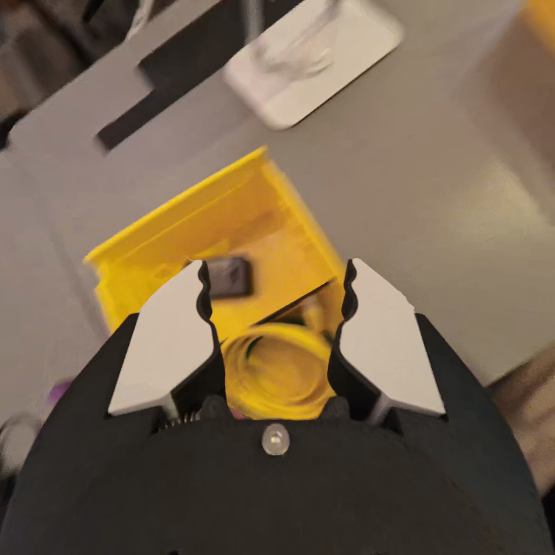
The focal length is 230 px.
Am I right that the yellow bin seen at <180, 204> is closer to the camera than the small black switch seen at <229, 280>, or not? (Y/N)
Y
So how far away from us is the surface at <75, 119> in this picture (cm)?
41.0 cm
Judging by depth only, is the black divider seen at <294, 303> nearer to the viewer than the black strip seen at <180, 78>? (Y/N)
Y
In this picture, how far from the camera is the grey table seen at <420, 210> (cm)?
29.5 cm
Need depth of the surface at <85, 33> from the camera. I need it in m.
1.432 m
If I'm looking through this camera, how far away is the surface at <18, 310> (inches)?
14.8 in
